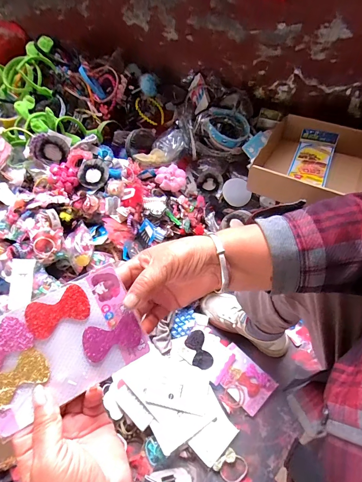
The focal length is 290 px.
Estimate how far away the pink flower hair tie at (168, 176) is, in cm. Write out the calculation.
Edge pixels: (154, 178), (186, 178)
Actual size ~ 10.2 cm
Size in the image = 186 - 154 = 32 px
Depth = focal length * actual size / size in the image = 290 * 10.2 / 32 = 92.4 cm
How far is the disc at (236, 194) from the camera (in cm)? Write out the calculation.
Edge pixels: (236, 177), (236, 207)
Actual size ~ 9.5 cm
Size in the image = 207 - 177 = 30 px
Depth = focal length * actual size / size in the image = 290 * 9.5 / 30 = 91.8 cm
